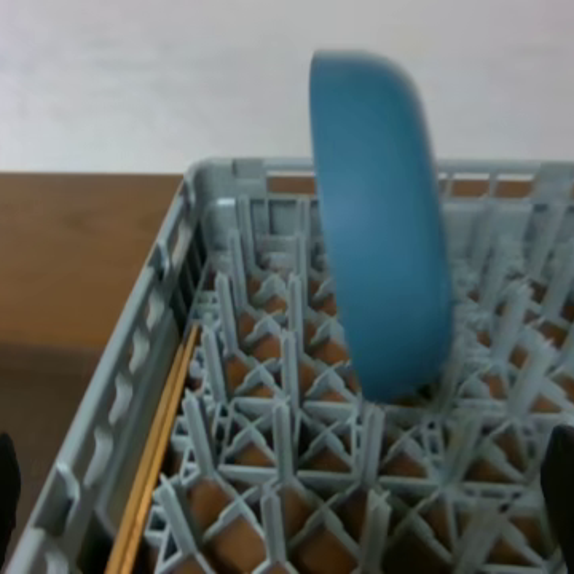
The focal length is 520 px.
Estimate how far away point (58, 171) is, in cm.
69.5
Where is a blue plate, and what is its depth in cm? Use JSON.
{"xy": [372, 144], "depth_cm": 22.0}
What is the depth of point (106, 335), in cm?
46.3
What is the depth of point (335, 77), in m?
0.239
